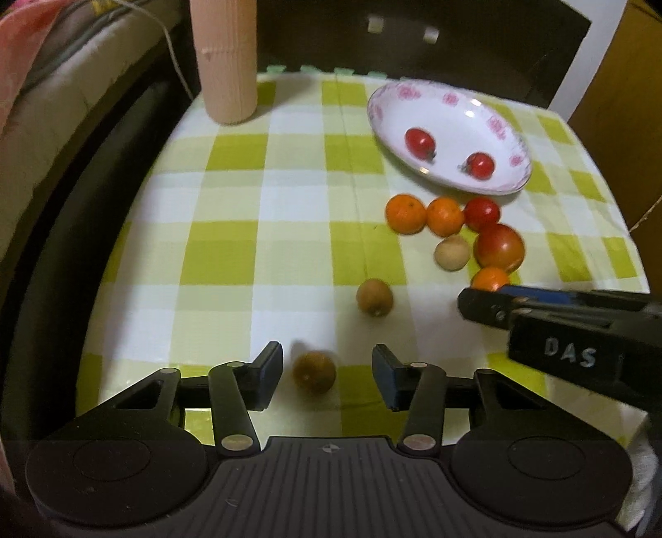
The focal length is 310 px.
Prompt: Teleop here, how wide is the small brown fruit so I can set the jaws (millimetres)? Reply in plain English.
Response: About 26 millimeters.

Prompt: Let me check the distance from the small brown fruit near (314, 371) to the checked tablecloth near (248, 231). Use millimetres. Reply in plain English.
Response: Around 116 millimeters, point to point.

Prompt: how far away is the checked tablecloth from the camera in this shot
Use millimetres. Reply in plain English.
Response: It's 226 millimeters away.

